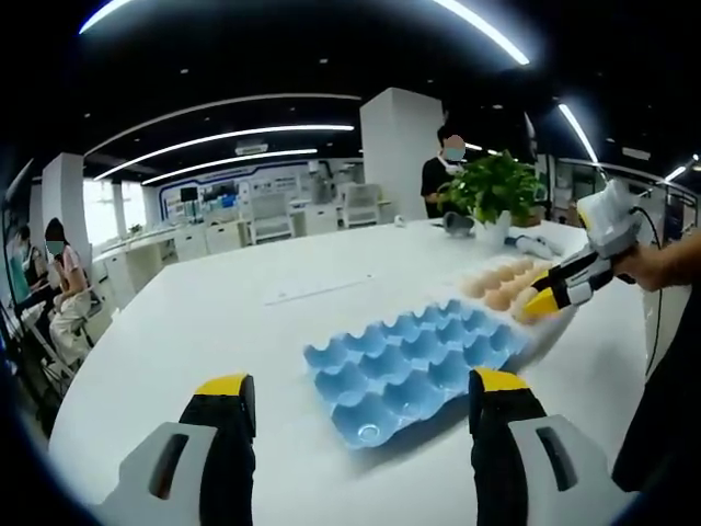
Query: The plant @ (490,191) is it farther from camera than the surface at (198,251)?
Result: no
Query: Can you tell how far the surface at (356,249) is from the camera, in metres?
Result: 0.767 metres
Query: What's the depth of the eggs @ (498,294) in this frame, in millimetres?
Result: 298 millimetres
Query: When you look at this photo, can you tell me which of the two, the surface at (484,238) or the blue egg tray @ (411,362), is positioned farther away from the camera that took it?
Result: the surface at (484,238)
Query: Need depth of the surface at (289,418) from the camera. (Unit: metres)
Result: 0.187 metres
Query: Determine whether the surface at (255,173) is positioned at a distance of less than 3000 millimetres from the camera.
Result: no
